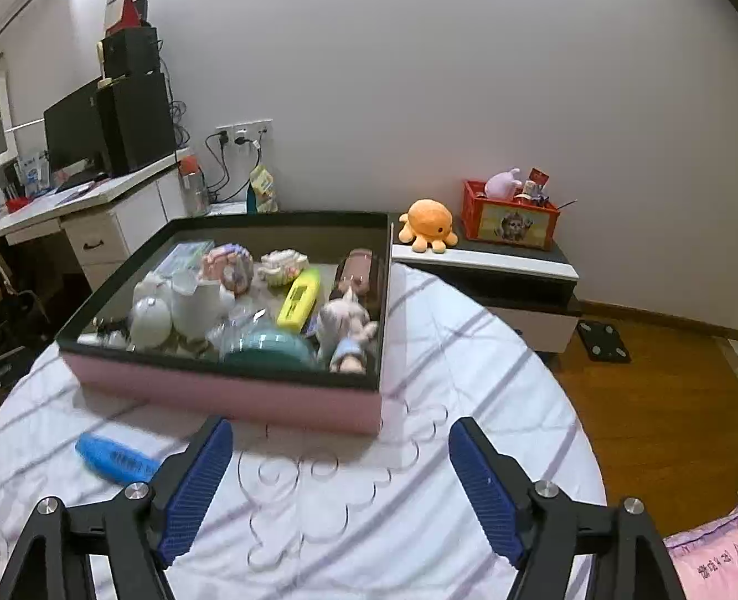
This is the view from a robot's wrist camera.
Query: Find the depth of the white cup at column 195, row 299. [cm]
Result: 25.4
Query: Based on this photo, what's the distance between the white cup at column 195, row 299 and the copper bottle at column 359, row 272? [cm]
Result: 13.9
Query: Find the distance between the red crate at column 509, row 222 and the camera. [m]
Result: 1.090
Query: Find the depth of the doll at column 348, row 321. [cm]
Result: 23.6
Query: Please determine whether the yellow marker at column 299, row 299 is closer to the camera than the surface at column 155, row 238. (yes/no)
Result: yes
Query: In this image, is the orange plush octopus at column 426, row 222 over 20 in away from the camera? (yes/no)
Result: yes
